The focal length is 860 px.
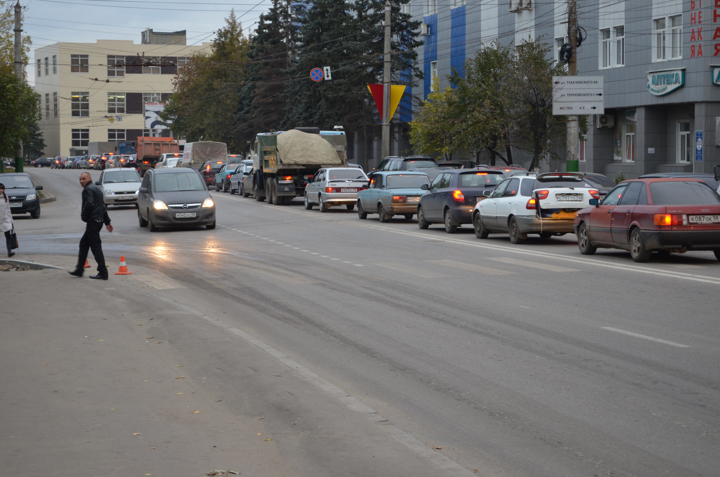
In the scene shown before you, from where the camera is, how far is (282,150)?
37125 millimetres

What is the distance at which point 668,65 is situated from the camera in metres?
36.2

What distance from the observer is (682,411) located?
248 inches

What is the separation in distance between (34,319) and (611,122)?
115ft

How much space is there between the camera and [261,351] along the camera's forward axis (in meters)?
8.47

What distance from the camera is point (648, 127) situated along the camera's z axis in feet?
125

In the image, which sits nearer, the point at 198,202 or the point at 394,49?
the point at 198,202

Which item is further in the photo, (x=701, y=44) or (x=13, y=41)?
(x=13, y=41)

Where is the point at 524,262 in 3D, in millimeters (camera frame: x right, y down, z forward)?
(3049, 438, 16047)

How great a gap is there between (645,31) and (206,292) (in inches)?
1184

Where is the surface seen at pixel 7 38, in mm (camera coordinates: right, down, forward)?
(-21733, -12337, 53312)

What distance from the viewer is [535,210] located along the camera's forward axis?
762 inches

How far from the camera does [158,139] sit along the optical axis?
7362cm

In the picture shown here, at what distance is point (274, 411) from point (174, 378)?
1.39 metres

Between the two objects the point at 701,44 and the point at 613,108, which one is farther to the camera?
the point at 613,108

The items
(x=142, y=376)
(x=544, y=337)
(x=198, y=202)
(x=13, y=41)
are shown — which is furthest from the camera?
(x=13, y=41)

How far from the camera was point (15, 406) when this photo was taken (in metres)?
6.43

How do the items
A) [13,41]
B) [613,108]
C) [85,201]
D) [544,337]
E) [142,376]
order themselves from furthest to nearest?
[13,41], [613,108], [85,201], [544,337], [142,376]

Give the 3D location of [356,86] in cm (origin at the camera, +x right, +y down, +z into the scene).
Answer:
(-21, -991, 5650)

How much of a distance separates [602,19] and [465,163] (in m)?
9.24

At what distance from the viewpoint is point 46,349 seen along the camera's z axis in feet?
27.9

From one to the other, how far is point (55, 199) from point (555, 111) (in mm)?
26416

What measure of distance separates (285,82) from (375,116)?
35.6 feet
